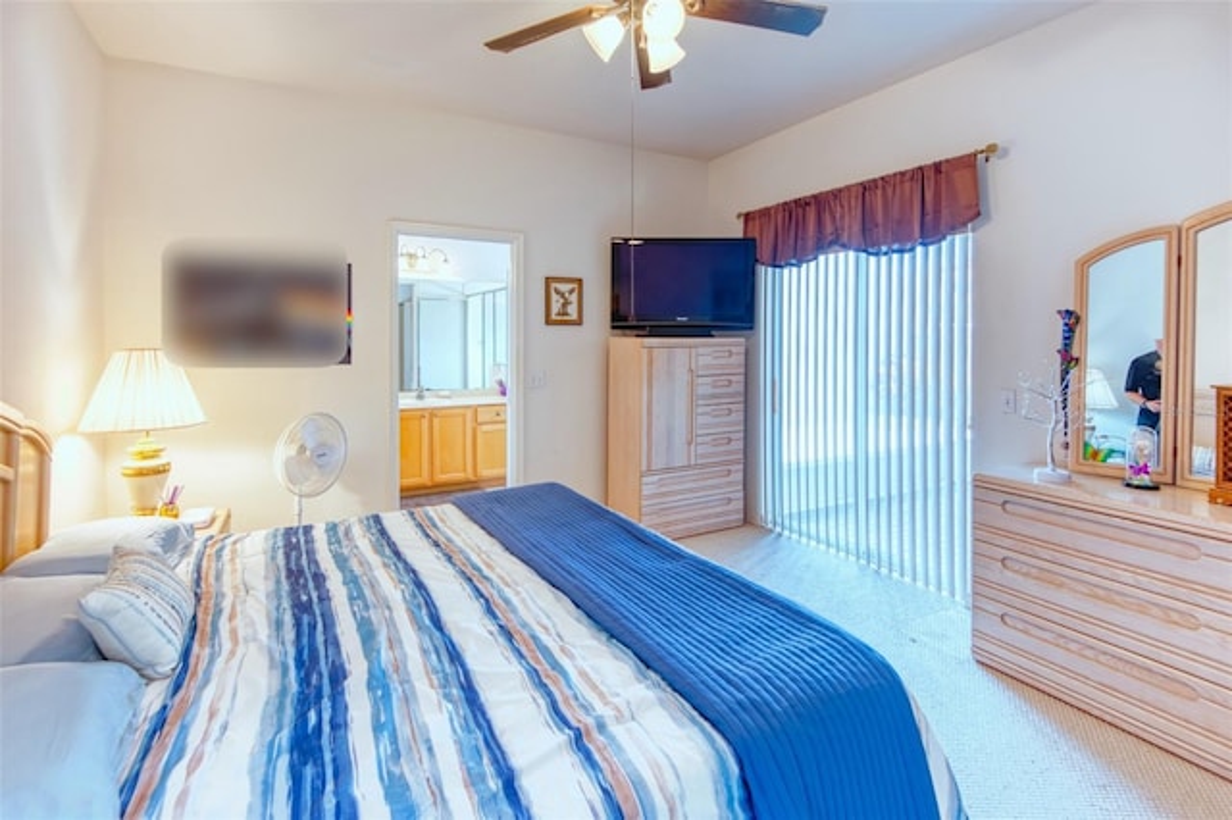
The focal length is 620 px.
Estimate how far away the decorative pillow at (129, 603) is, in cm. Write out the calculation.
Opposite edges: (83, 595), (179, 664)
True span ~ 23.6 cm
Apparent span = sqrt((179 - 83)**2 + (664 - 595)**2) = 118 px
Depth = focal length * true span / apparent span = 620 * 23.6 / 118 = 124.0 cm
